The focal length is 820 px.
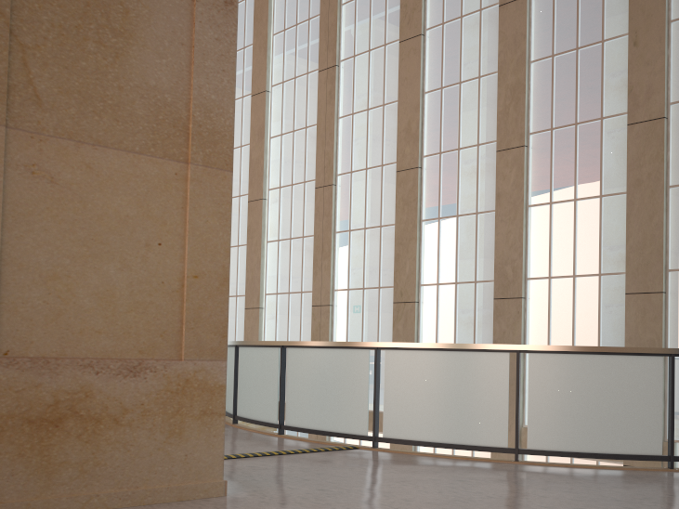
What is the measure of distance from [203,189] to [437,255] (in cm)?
1281

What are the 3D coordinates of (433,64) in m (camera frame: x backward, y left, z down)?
(-21.79, -2.43, -4.90)

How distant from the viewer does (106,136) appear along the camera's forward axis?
26.7ft

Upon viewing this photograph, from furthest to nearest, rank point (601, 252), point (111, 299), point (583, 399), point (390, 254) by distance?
point (390, 254) → point (601, 252) → point (583, 399) → point (111, 299)

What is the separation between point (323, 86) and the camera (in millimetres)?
24775

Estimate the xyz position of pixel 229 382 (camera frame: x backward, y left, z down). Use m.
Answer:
(-17.76, 2.39, 2.79)

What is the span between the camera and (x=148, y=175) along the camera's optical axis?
27.6ft

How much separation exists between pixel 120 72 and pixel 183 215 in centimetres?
154

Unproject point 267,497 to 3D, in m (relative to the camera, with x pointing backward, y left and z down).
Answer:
(-8.65, 0.77, 2.61)

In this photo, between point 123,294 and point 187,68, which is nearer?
point 123,294

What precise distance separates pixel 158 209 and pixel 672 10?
1292 centimetres

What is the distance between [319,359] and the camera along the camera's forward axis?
1442 centimetres

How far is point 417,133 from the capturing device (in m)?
21.7

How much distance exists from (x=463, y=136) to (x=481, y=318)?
459cm

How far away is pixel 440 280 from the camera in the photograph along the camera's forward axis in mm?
20817

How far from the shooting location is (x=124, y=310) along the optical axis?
319 inches

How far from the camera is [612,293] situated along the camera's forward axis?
1729 centimetres

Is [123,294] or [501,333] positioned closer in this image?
[123,294]

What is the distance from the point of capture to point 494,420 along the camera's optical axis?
40.6 feet

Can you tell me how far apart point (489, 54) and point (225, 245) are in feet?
43.9

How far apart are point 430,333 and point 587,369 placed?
8.93 metres

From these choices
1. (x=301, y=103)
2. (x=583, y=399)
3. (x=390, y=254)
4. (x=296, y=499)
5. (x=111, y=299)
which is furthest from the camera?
(x=301, y=103)
